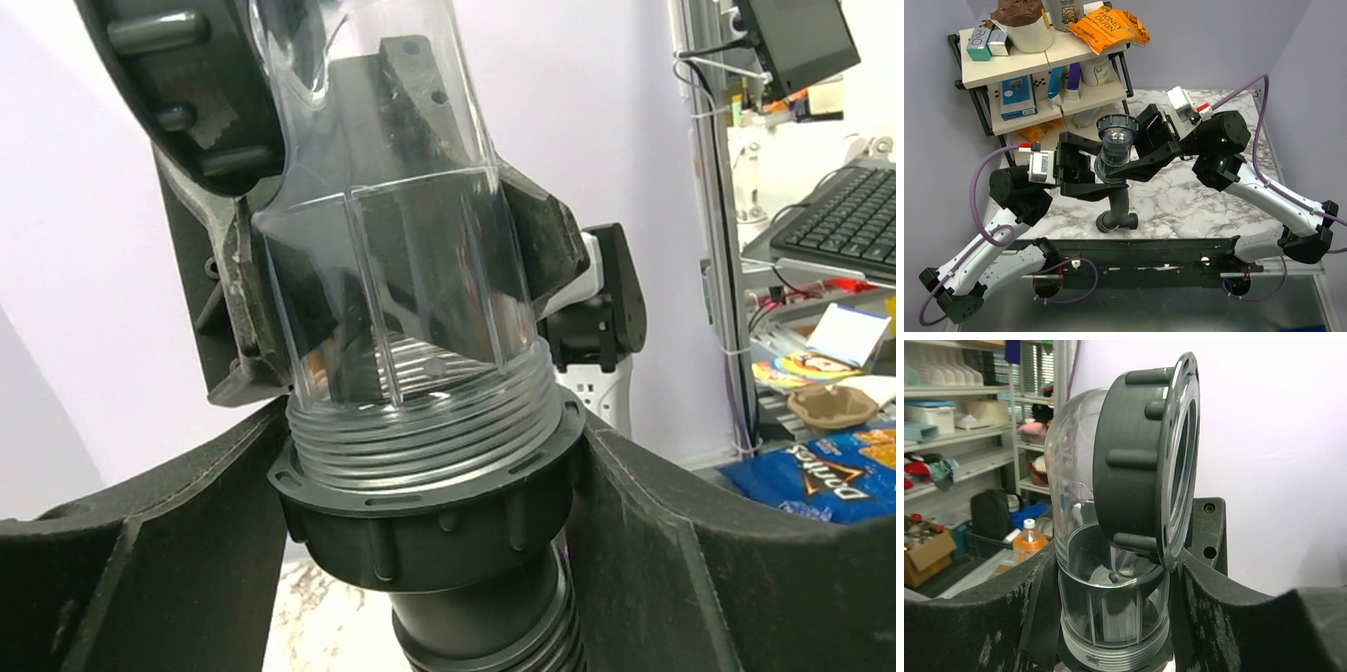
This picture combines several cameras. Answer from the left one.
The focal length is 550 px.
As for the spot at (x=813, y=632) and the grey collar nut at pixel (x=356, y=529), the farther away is the grey collar nut at pixel (x=356, y=529).
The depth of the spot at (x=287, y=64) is 0.09 meters.
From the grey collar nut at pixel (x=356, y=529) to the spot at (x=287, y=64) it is 0.08 meters.
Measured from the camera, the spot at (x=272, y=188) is 0.10 meters away.
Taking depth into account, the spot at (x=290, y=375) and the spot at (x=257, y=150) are 0.04 meters apart.
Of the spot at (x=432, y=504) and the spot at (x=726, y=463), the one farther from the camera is the spot at (x=726, y=463).
